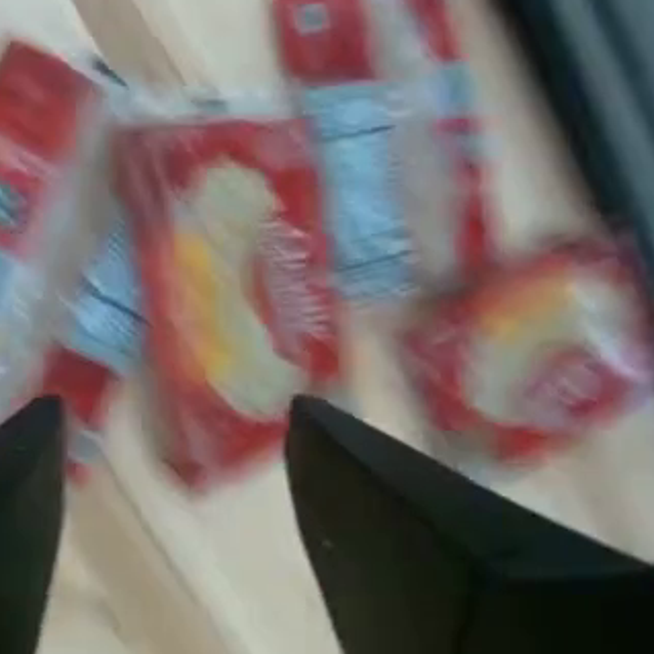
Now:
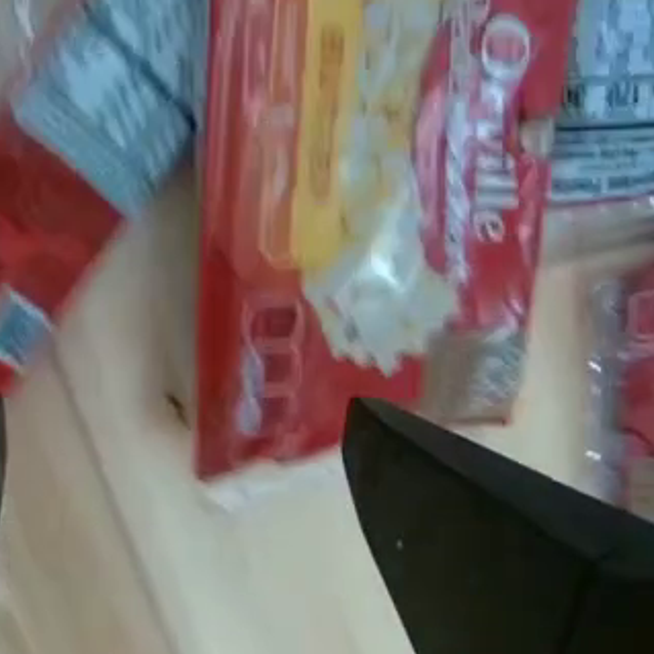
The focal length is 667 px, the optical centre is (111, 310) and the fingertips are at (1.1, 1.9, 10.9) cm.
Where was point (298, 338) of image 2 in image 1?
[218, 418]
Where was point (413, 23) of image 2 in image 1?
[239, 251]
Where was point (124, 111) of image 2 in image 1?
[111, 327]
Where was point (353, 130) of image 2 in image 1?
[222, 311]
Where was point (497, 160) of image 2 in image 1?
[309, 298]
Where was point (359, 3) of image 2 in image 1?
[210, 250]
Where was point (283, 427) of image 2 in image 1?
[221, 462]
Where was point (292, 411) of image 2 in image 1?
[226, 452]
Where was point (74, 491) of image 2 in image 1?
[124, 520]
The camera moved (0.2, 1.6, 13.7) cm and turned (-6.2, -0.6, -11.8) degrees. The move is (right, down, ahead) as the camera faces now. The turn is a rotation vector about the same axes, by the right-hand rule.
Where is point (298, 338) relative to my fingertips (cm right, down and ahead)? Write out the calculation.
Same point in image 1: (218, 418)
Lens distortion: small
Corrected for the turn = (218, 418) rotated by (6.2, 0.6, 11.8) degrees = (207, 366)
Disparity in x = 207 - 298 = -91 px
Pixels from centre = 207 - 111 = 96 px
Depth = (focal length * move right - pixels from centre * move ahead) / disparity = (667 * 0.2 - 96 * 13.7) / (-91) = (133.4 - 1315.2) / (-91) = -1181.8 / (-91) = 13.0 cm
Right of the camera = (x - centre x) * depth / focal length = (298 - 111) * 13.0 / 667 = 3.6 cm
Down from the camera = (y - centre y) * depth / focal length = (338 - 310) * 13.0 / 667 = 0.5 cm
Offset = (right, down, depth) - fingertips = (3.6, 0.5, 13.0) - (1.1, 1.9, 10.9) = (2.5, -1.4, 2.1) cm
Between the fingers? no
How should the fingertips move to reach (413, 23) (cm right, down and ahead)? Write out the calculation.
Same point in image 1: (239, 251)
Lens distortion: small
Corrected for the turn = (239, 251) rotated by (6.2, 0.6, 11.8) degrees = (265, 206)
Disparity in y = 206 - 23 = 183 px
Pixels from centre = 206 - 310 = -104 px
Depth = (focal length * move down - pixels from centre * move ahead) / disparity = (667 * 1.6 - (-104) * 13.7) / 183 = (1067.2 - (-1424.8)) / 183 = 2492 / 183 = 13.6 cm
Right of the camera = (x - centre x) * depth / focal length = (413 - 111) * 13.6 / 667 = 6.2 cm
Down from the camera = (y - centre y) * depth / focal length = (23 - 310) * 13.6 / 667 = -5.9 cm
Offset = (right, down, depth) - fingertips = (6.2, -5.9, 13.6) - (1.1, 1.9, 10.9) = (5.1, -7.8, 2.7) cm
Between the fingers? no
